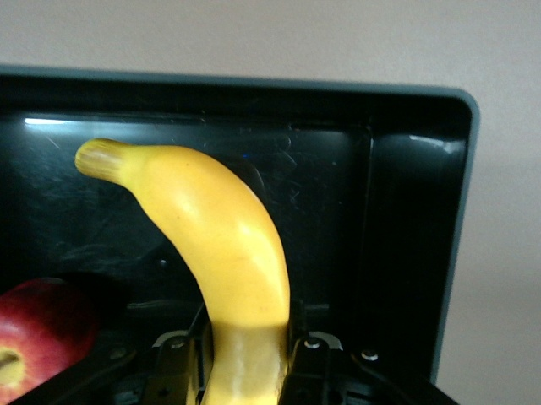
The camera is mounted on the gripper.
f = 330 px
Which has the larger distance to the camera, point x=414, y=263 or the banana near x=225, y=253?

point x=414, y=263

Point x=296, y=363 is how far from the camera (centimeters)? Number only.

10.7

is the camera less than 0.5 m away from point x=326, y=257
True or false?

true

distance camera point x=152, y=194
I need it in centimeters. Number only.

12.3

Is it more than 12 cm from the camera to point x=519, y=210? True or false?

true

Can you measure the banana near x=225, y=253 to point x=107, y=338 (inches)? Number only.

7.8

